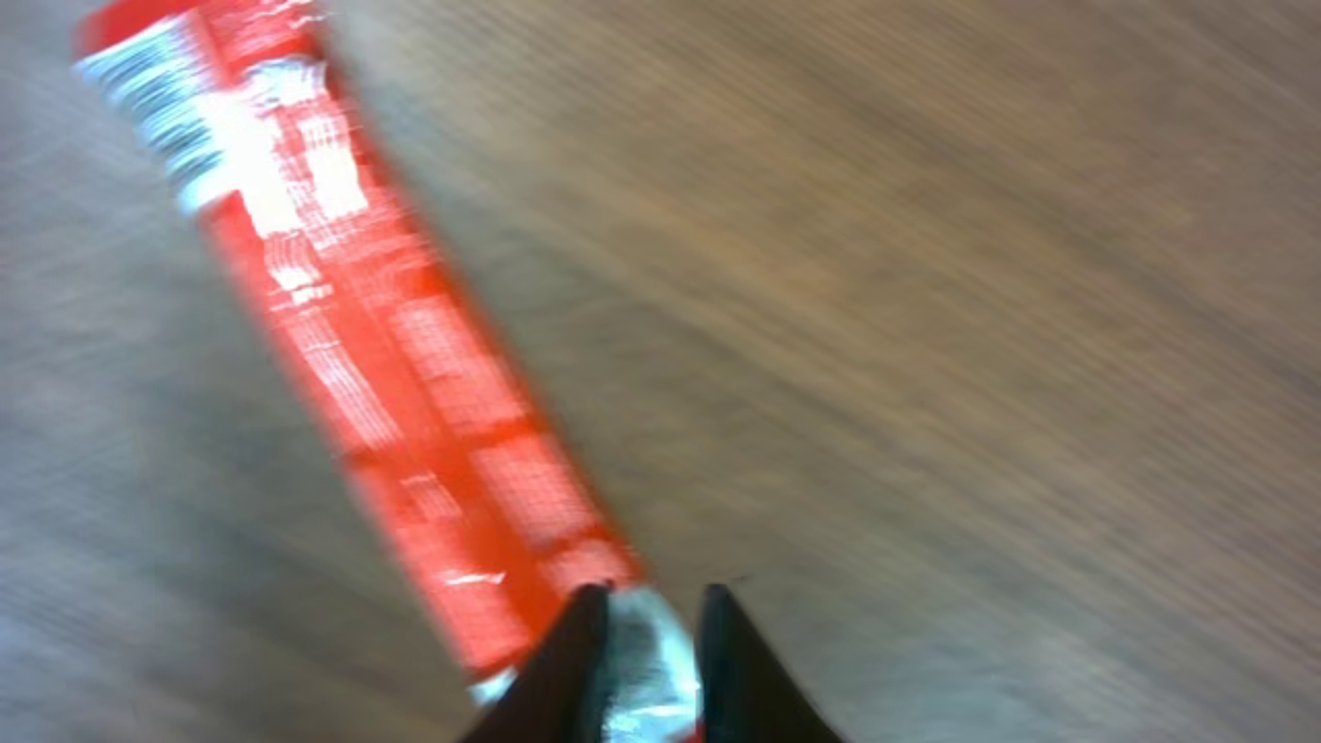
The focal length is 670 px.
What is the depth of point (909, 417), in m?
0.124
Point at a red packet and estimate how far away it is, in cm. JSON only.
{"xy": [213, 71], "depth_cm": 10.6}
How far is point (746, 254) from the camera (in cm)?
12.2
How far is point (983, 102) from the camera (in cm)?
13.4
